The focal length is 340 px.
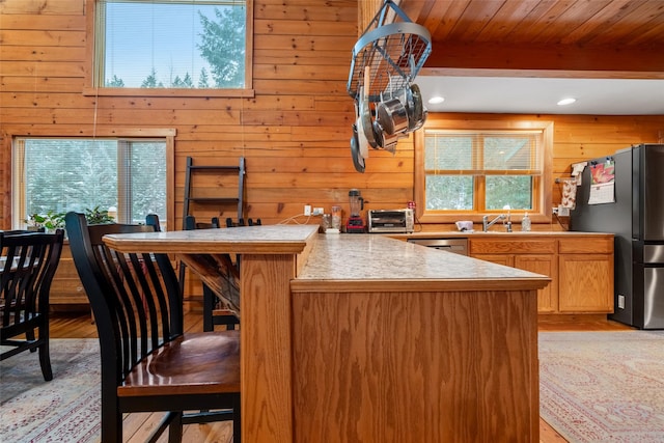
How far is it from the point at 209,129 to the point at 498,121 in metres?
3.28

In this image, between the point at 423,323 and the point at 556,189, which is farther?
the point at 556,189

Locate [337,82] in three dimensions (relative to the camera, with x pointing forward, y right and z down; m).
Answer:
(3.79, 0.06, -1.56)

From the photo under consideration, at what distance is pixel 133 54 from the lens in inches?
152

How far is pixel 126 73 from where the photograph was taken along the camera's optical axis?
12.6ft

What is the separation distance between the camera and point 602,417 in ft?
5.57

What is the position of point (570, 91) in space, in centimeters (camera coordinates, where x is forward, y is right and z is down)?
(329, 232, -126)

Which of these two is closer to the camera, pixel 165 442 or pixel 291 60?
pixel 165 442

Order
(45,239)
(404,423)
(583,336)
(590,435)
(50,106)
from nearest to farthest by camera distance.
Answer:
(404,423), (590,435), (45,239), (583,336), (50,106)

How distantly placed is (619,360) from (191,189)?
13.3 ft

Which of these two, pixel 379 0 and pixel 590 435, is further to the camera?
pixel 379 0

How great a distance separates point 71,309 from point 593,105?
19.8ft

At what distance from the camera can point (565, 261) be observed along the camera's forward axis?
3346 mm

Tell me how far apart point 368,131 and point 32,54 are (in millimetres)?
4102

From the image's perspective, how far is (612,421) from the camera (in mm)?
1663

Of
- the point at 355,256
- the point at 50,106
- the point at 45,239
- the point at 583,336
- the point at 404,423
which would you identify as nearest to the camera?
the point at 404,423

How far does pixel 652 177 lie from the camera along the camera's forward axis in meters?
3.00

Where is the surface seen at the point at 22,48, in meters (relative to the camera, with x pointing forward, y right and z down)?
(3.69, -3.39, -1.90)

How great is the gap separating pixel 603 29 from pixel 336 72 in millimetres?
2361

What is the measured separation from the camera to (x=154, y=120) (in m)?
3.68

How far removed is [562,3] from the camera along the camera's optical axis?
6.88 ft

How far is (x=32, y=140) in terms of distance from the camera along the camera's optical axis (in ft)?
12.2

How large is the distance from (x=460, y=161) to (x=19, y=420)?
4163 mm
